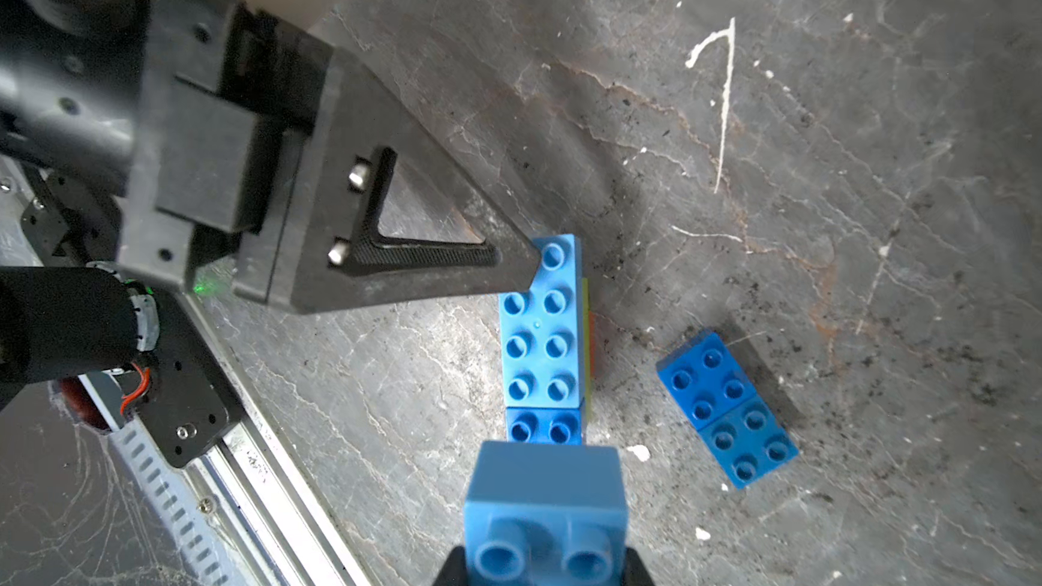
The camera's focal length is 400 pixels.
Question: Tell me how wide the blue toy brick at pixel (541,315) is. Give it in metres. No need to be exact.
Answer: I'd say 0.03 metres.

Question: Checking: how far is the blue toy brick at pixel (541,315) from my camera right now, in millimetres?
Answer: Estimated at 156 millimetres.

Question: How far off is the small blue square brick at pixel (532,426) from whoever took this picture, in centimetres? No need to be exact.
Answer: Depth: 16 centimetres.

